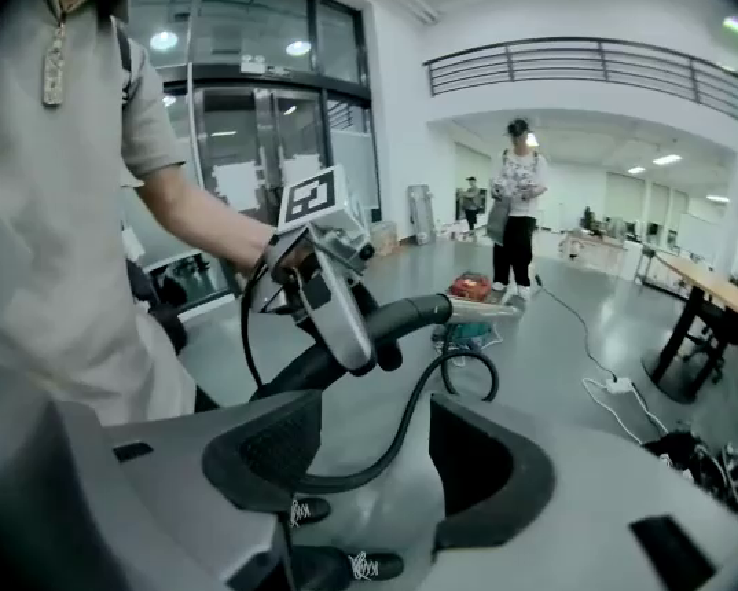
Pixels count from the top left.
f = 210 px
Quick sanity check: the surface at x=241, y=397 more than 0.7 metres out from the camera?
Yes
Tell me the distance between the camera and the surface at x=528, y=396.
0.91 metres
What's the camera-distance offset of the surface at x=454, y=154 beyond the surface at x=333, y=415?
3.26 metres
